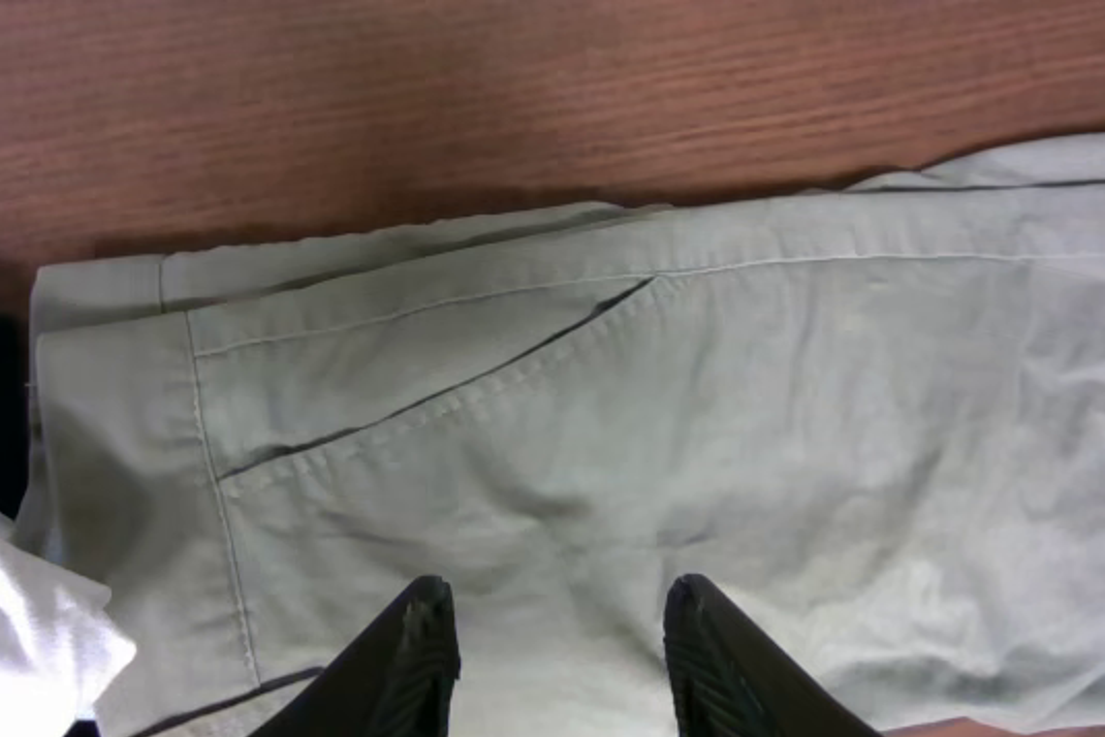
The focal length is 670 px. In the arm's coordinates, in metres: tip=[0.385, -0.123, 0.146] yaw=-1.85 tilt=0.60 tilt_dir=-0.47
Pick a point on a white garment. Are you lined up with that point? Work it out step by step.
White garment: at (13, 651)
Going straight down, the gripper lands at: (507, 519)
Offset right in the image ~ -0.096 m
Offset up in the image ~ -0.015 m
Image right, in the arm's axes = (cos(yaw), sin(yaw)) = (cos(-1.85), sin(-1.85)) = (-0.276, -0.961)
Image up, in the arm's axes = (-sin(yaw), cos(yaw)) = (0.961, -0.276)
Move = offset right * image right + offset up * image up = -0.096 * (-0.276, -0.961) + (-0.015) * (0.961, -0.276) = (0.012, 0.096) m
Target = tip + move = (0.385, -0.123) + (0.012, 0.096) = (0.397, -0.027) m
Length of the move = sqrt(0.012**2 + 0.096**2) = 0.097 m
Lined up (within 0.02 m)? 0.097 >= 0.02, so no
